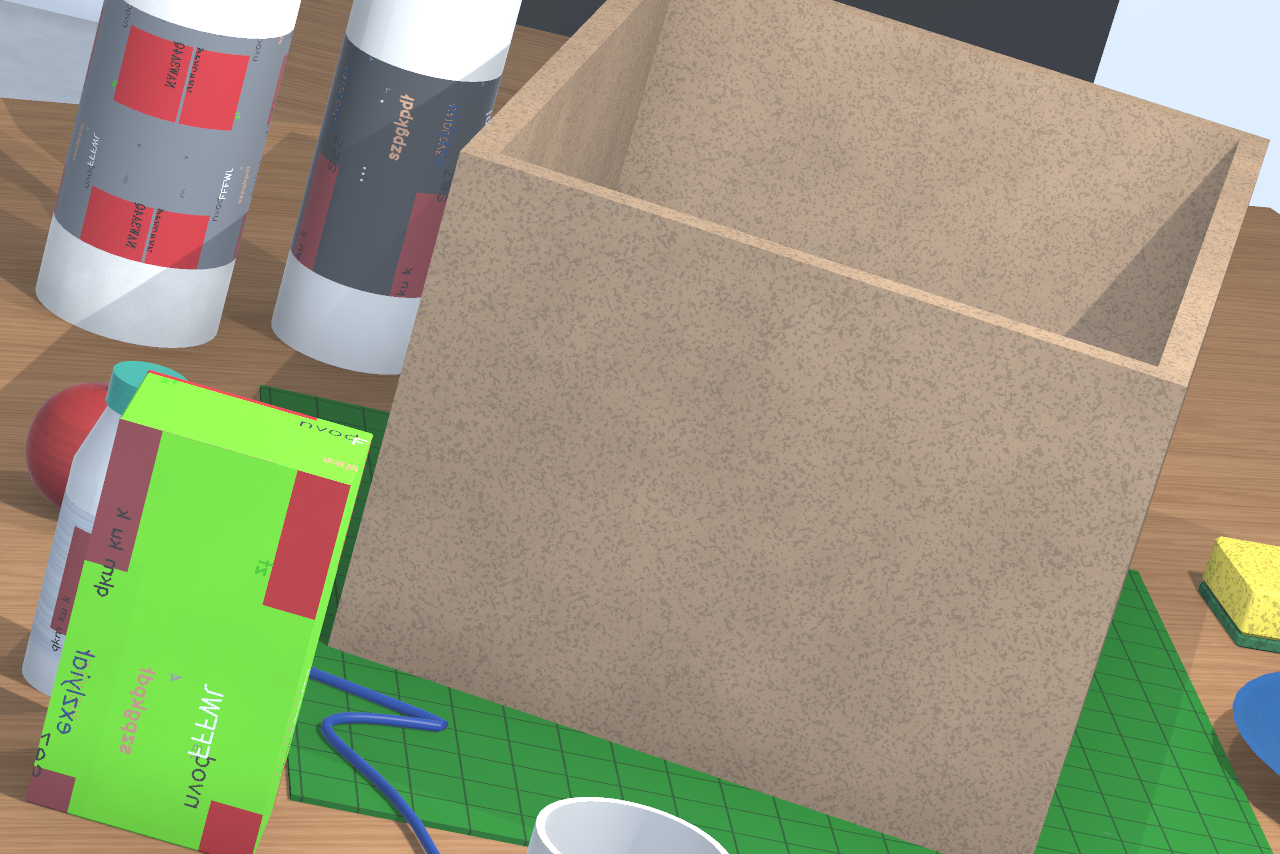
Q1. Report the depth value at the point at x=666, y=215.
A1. 1.92 m

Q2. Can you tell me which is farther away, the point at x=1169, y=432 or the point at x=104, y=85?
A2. the point at x=104, y=85

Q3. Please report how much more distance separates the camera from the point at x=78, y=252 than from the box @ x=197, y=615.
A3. 0.49 m

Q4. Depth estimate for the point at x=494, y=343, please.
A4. 1.95 m

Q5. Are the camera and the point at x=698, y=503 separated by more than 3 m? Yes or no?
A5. no

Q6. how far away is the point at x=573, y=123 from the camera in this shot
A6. 2.12 m

